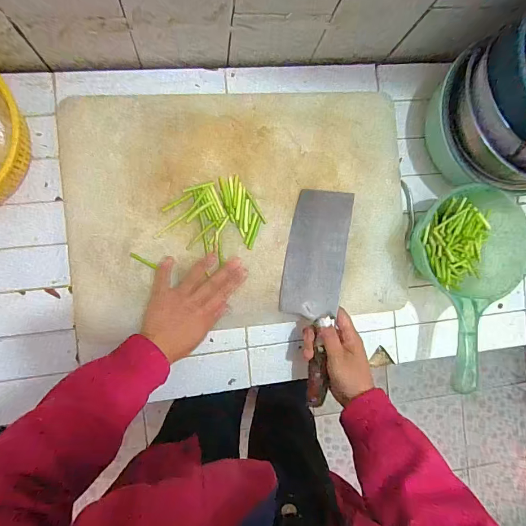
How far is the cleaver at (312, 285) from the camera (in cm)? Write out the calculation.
Edge pixels: (340, 192), (309, 406)
True size ≈ 30.8 cm
Size in the image = sqrt((340 - 309)^2 + (406 - 192)^2) = 216 px
Focal length ≈ 370 px
Depth = focal length * true size / size in the image = 370 * 30.8 / 216 = 52.8 cm
